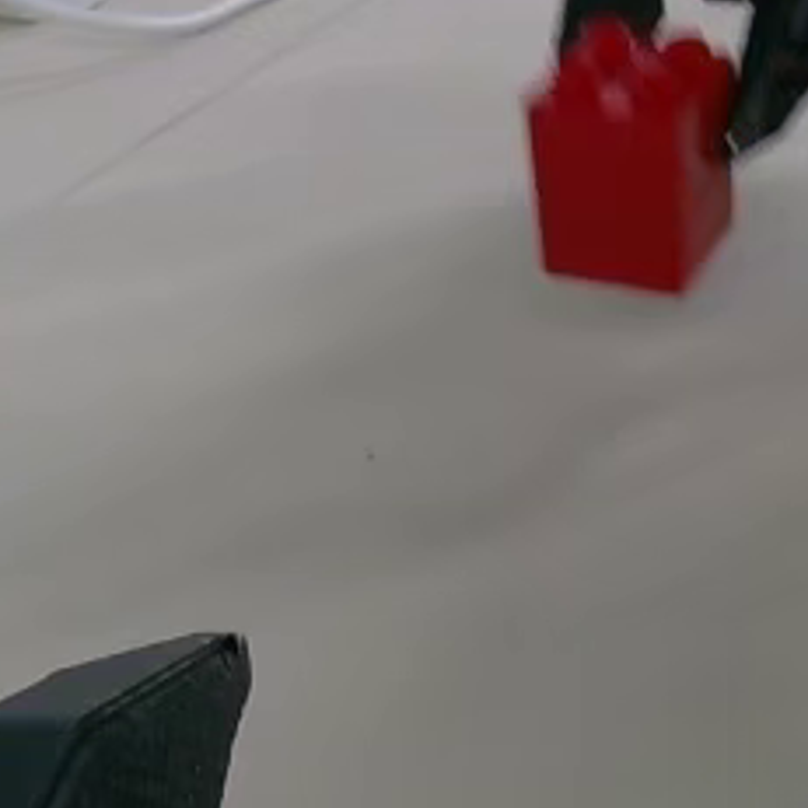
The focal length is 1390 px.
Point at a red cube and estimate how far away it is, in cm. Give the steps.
Position in the image: (631, 152)
Endpoints: (629, 33), (629, 288)
Span in the image = 288 - 33 = 255 px
Actual span ~ 6.1 cm
Distance = focal length * actual span / span in the image = 1390 * 6.1 / 255 = 33.3 cm
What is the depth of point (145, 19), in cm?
57.6
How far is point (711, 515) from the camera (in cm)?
27.3
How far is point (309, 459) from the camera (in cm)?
30.7
